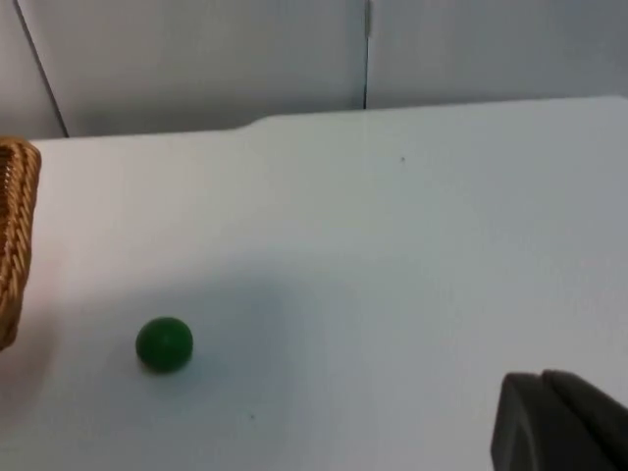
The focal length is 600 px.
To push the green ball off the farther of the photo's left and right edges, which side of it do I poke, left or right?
left

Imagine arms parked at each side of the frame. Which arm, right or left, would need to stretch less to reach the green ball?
left

